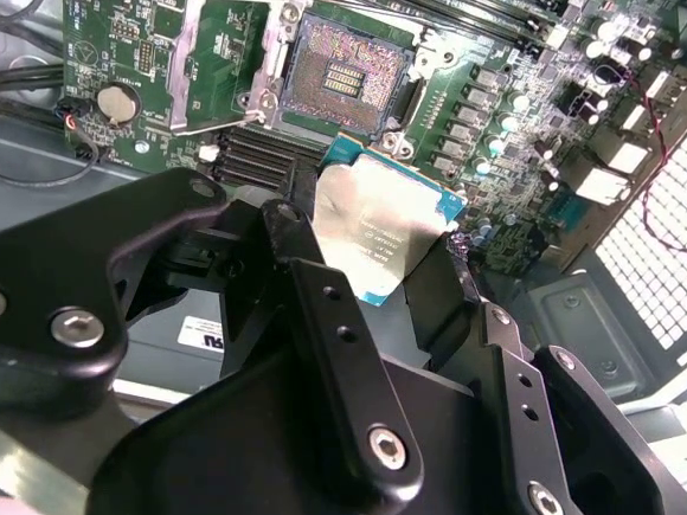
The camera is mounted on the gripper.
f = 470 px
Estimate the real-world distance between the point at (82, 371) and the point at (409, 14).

8.8 inches

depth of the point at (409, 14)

8.8 inches

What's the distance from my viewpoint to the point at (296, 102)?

9.9 inches

